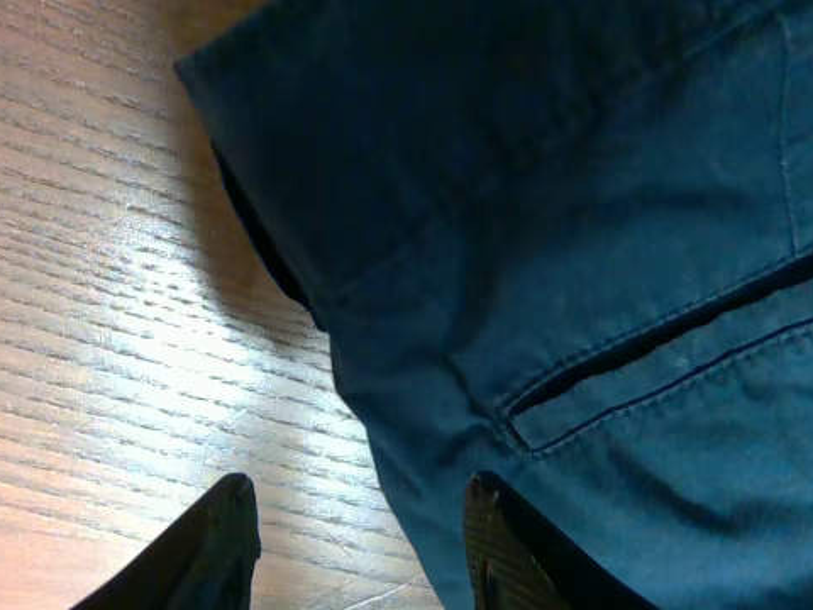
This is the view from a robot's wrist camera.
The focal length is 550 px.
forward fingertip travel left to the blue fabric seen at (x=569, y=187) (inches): 1.2
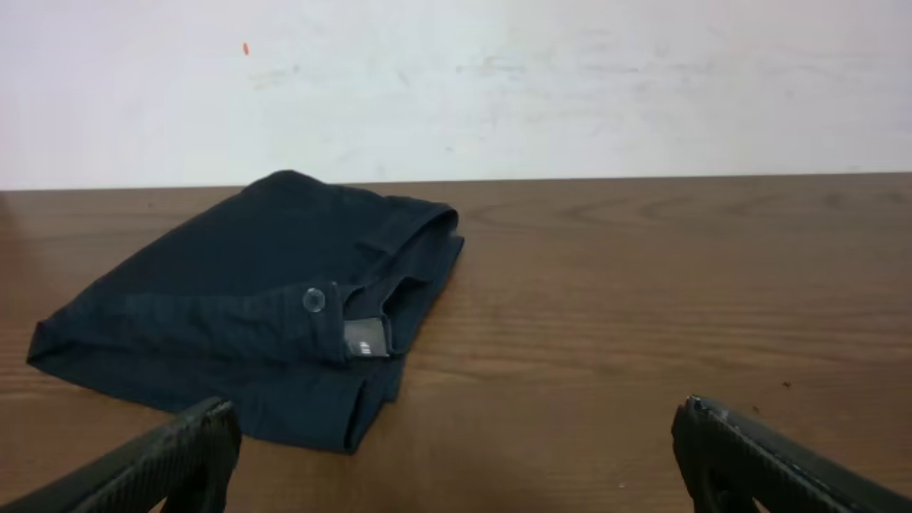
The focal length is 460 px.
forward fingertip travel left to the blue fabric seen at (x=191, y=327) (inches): 7.1
